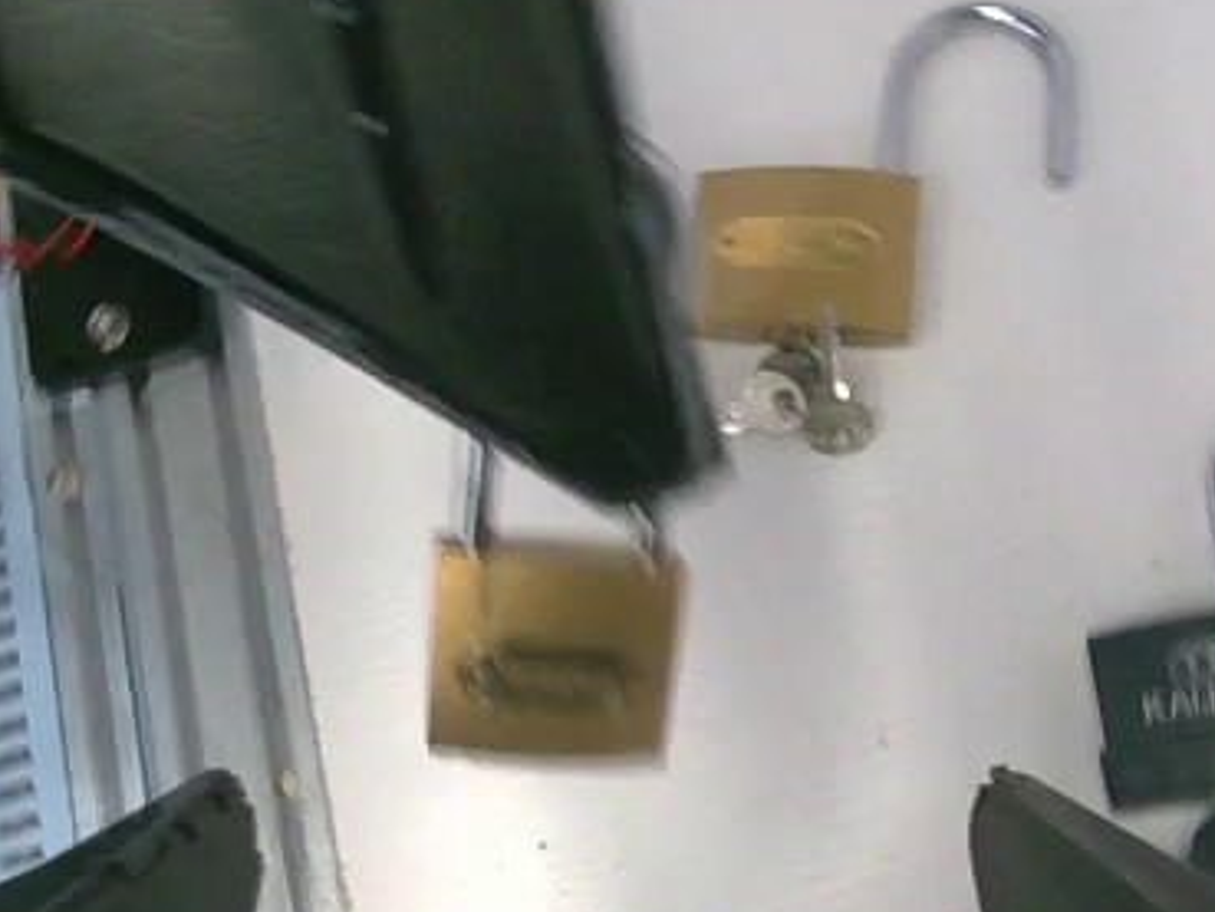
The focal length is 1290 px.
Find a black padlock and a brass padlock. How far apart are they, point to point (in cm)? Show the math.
Black padlock: pixel (1213, 712), depth ~ 31.9 cm
Brass padlock: pixel (554, 630), depth ~ 15.2 cm
Difference in the image plane ~ 15.6 cm
Depth difference = 31.9 - 15.2 = 16.7 cm
Distance = sqrt(difference in the image plane**2 + depth difference**2) = sqrt(15.6**2 + 16.7**2) = 22.9 cm
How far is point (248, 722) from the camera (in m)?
0.410
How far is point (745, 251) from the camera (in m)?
0.378
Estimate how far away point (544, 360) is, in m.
0.132
